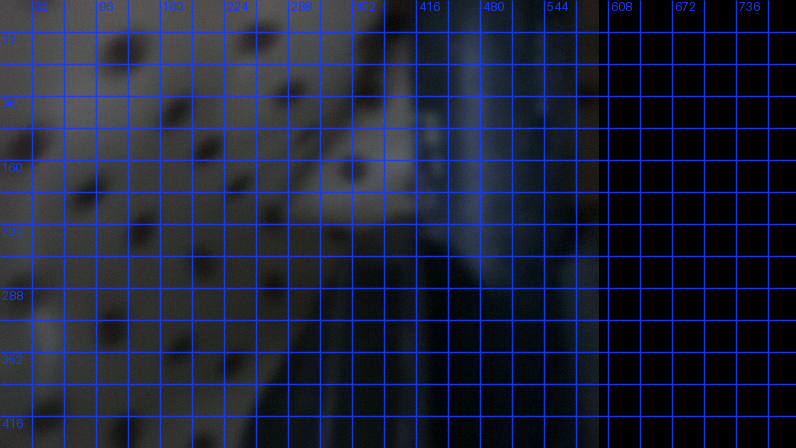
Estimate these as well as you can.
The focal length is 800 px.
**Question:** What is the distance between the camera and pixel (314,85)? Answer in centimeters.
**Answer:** 9.6 cm

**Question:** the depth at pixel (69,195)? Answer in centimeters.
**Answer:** 8.2 cm

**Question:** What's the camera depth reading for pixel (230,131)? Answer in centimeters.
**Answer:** 9.5 cm

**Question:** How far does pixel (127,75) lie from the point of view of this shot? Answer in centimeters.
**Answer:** 7.9 cm

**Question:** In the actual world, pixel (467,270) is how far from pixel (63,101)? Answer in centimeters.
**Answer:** 4.4 cm

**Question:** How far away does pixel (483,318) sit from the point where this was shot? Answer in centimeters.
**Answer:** 8.5 cm

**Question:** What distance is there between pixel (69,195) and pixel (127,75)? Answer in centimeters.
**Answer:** 1.3 cm

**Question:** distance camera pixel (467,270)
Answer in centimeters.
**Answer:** 8.5 cm

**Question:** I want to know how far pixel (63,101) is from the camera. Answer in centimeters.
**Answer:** 7.5 cm

